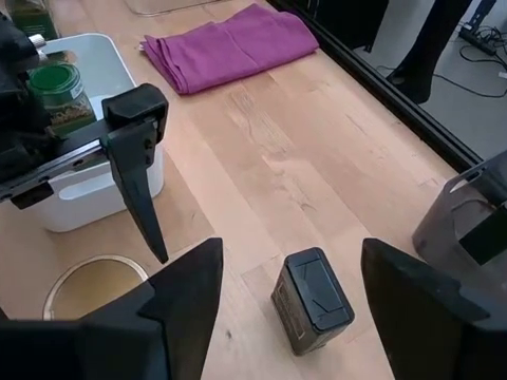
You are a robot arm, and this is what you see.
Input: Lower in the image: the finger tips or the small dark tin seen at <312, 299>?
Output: the small dark tin seen at <312, 299>
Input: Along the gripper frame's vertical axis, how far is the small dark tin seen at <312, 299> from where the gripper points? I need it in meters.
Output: 0.094 meters down
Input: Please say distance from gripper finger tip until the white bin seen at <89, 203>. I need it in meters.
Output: approx. 0.260 meters
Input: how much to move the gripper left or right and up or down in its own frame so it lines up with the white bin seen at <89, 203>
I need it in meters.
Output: 0.165 meters left, 0.063 meters down
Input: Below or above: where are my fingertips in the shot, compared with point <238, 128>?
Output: below
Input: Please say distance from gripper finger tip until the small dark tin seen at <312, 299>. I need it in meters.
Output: approx. 0.136 meters
